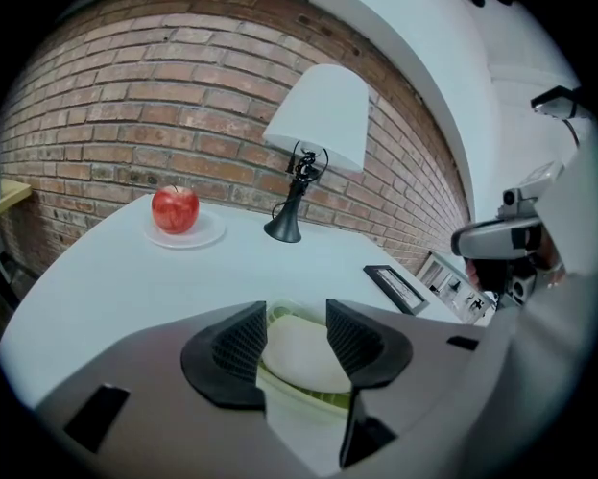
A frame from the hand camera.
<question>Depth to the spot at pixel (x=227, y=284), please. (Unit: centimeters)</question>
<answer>about 17.7 centimeters</answer>
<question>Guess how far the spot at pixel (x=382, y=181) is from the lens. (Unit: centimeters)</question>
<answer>about 52.6 centimeters</answer>
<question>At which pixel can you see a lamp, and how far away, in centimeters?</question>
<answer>(x=315, y=116), 17.8 centimeters</answer>
